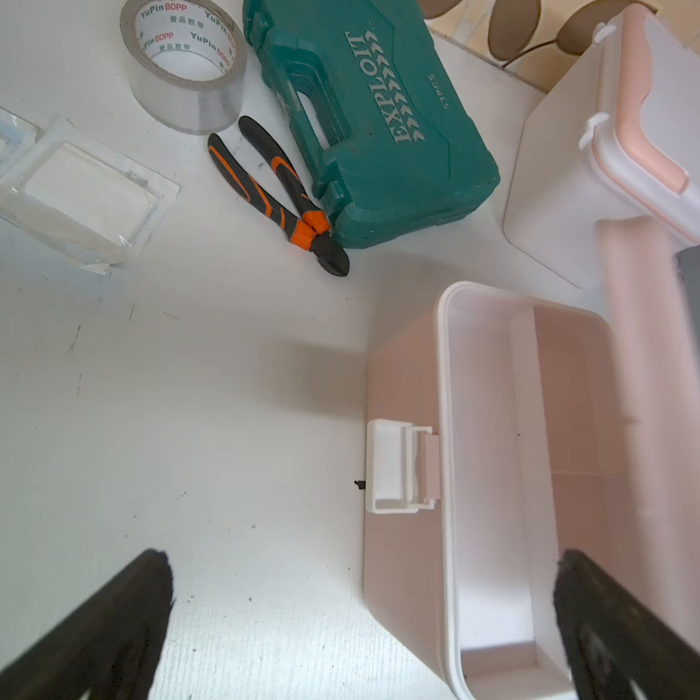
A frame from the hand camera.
(1) Need to know: does aligning with the gauze @ (84, 193) require a leftward move of the jaws?
Solution: yes
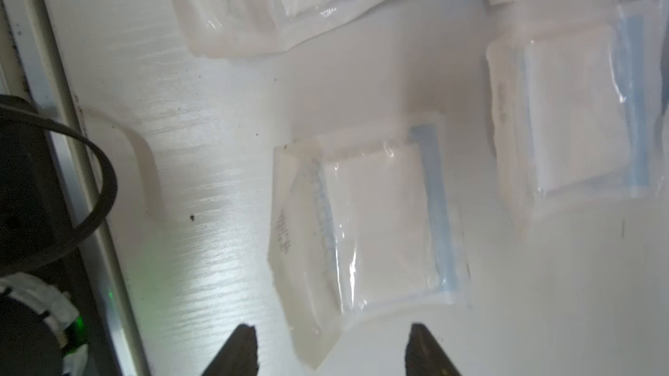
(2) Need to know: does aligning with the gauze packet @ (369, 219) require a leftward move of the jaws?
Solution: no
